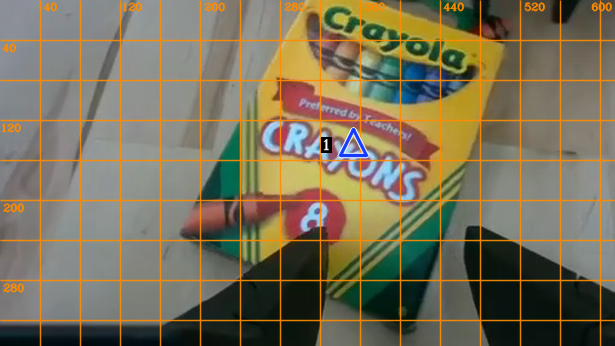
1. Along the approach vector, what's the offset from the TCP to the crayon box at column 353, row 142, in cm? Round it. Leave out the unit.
2
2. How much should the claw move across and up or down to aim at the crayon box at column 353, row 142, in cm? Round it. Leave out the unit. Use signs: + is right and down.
-1, -2
